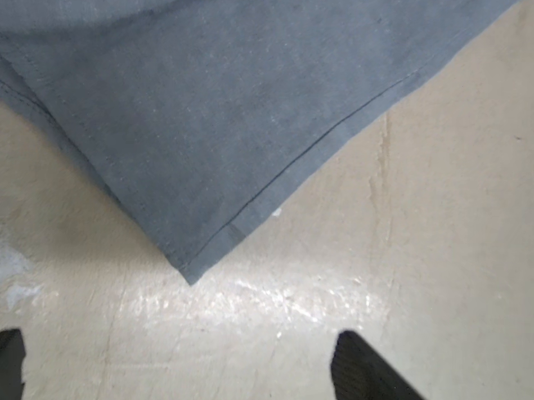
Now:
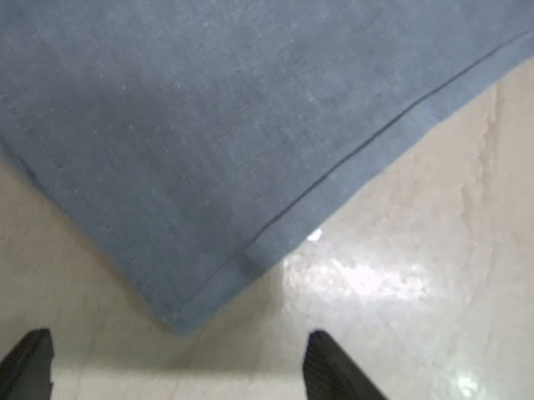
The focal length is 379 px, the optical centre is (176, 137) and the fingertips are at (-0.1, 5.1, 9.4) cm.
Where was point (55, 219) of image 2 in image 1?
[101, 202]
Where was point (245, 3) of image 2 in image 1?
[231, 58]
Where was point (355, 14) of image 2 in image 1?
[298, 67]
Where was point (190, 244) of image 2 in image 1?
[195, 217]
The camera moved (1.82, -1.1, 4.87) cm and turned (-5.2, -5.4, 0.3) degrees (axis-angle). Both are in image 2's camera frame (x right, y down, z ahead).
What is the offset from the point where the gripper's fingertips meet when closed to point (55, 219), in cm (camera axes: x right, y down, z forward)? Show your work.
Same point in image 1: (101, 202)
Lens distortion: small
Without the rotation = (101, 202) rotated by (5.2, 5.4, -0.3) degrees = (138, 167)
Parallax in x = 138 - 55 = 83 px
Pixels from centre = 138 - 176 = -38 px
Depth = (focal length * move right - pixels from centre * move ahead) / parallax = (379 * 1.82 - (-38) * 4.87) / 83 = (689.78 - (-185.06)) / 83 = 874.84 / 83 = 10.5 cm
Right of the camera ~ -3.3 cm
Down from the camera ~ 2.1 cm
From the fingertips = (right, down, depth) - fingertips = (-3.3, 2.1, 10.5) - (-0.1, 5.1, 9.4) = (-3.2, -3.0, 1.1) cm
Between the fingers? no
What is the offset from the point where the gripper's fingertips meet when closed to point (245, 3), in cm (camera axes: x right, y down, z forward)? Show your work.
Same point in image 1: (231, 58)
Lens distortion: small
Without the rotation = (231, 58) rotated by (5.2, 5.4, -0.3) degrees = (269, 19)
Parallax in x = 269 - 245 = 24 px
Pixels from centre = 269 - 176 = 93 px
Depth = (focal length * move right - pixels from centre * move ahead) / parallax = (379 * 1.82 - 93 * 4.87) / 24 = (689.78 - 452.91) / 24 = 236.87 / 24 = 9.9 cm
Right of the camera ~ 1.8 cm
Down from the camera ~ -3.3 cm
From the fingertips = (right, down, depth) - fingertips = (1.8, -3.3, 9.9) - (-0.1, 5.1, 9.4) = (1.9, -8.4, 0.5) cm
Between the fingers? no
